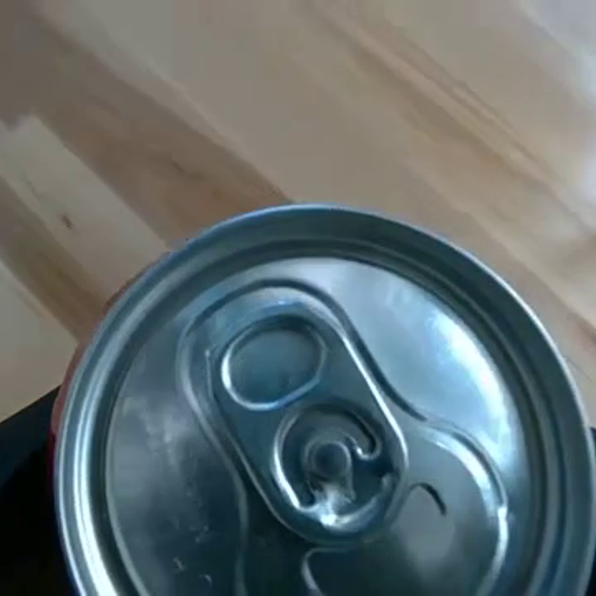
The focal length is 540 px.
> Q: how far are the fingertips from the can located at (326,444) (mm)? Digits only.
46
